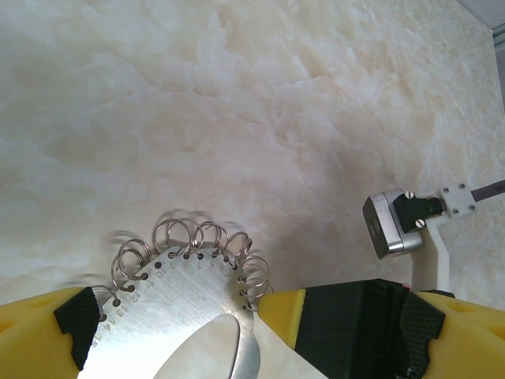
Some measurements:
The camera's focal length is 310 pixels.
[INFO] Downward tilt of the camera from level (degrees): 55 deg
